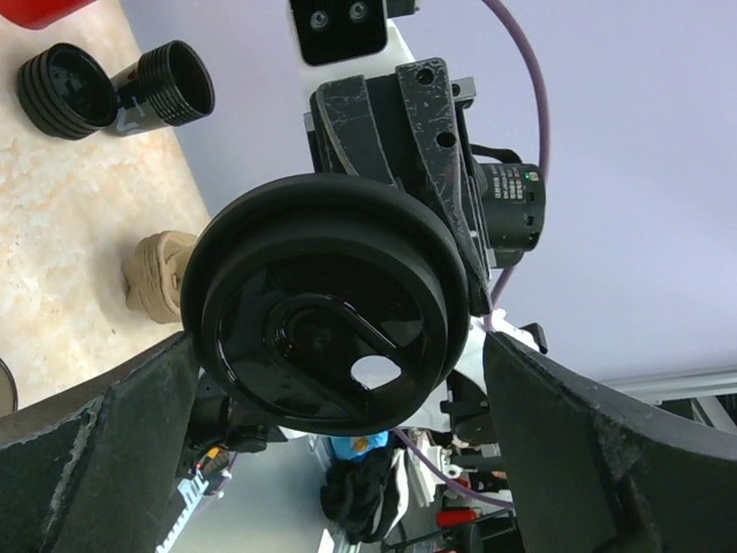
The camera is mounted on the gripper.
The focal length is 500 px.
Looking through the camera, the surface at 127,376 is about 10 cm away.
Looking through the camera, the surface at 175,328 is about 66 cm away.
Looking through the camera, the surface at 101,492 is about 9 cm away.
